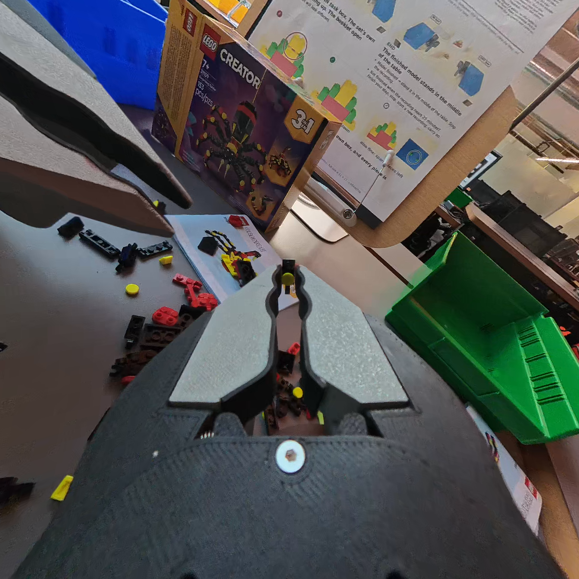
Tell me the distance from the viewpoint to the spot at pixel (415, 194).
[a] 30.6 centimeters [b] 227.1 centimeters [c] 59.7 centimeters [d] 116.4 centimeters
[a]

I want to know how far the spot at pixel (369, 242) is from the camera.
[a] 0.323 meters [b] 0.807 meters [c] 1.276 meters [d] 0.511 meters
[a]

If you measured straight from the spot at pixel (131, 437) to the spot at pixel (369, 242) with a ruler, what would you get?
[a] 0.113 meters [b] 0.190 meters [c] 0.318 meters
[c]

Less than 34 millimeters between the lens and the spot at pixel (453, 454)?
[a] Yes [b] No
[b]

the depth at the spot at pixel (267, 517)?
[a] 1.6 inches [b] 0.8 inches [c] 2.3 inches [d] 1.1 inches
[a]

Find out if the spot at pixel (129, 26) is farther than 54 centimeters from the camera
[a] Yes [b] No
[b]

